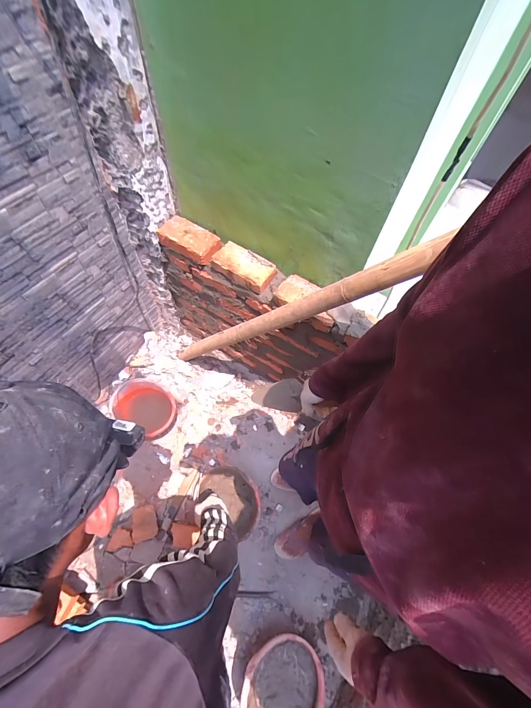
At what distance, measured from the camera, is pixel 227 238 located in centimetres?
99.5

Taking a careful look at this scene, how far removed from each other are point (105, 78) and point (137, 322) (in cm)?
78.9

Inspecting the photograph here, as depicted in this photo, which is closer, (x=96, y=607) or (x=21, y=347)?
(x=96, y=607)

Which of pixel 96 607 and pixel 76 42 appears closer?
pixel 96 607

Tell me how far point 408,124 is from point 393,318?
0.364m

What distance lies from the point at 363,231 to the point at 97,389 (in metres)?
1.179

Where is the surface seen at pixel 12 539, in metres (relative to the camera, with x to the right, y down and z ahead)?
(-0.187, 0.138, 0.206)

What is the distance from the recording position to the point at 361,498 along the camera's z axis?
0.286 meters

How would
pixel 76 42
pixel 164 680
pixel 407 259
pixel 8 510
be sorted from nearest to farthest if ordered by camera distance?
pixel 8 510
pixel 164 680
pixel 407 259
pixel 76 42

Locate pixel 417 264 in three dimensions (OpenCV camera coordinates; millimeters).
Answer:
(269, -155, 548)

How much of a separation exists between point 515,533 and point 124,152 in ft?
3.397

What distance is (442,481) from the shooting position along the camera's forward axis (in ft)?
0.662

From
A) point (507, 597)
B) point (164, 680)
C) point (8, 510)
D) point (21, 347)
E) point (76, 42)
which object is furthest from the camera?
point (21, 347)

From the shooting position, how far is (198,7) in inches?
19.12

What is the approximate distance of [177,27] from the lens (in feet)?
1.880

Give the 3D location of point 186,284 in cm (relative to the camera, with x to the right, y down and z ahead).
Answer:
(-29.9, -25.3, 113.0)

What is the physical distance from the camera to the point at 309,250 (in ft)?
2.753

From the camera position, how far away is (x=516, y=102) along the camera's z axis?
586 millimetres

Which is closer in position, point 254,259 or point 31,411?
point 31,411

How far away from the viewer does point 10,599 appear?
205 mm

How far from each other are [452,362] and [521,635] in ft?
0.501

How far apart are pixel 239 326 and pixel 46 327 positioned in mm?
606

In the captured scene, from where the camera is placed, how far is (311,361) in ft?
3.373
